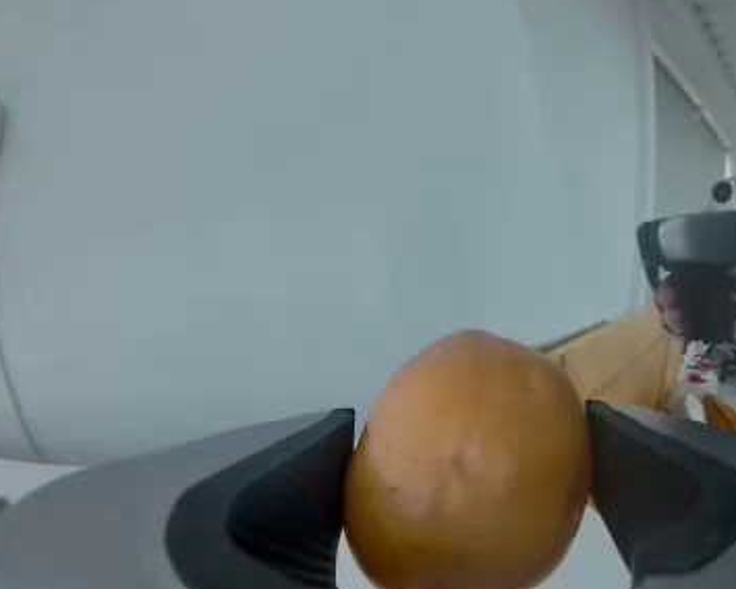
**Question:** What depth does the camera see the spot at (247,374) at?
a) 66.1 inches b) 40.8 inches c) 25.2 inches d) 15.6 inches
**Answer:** c

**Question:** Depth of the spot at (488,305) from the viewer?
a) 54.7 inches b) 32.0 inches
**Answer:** b

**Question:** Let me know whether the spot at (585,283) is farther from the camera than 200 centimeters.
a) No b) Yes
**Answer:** a

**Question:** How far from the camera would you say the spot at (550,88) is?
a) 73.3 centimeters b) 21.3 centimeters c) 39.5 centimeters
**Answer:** a

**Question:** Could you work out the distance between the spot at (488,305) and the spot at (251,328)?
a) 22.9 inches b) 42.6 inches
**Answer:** a

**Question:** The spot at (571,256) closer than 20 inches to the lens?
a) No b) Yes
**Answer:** a

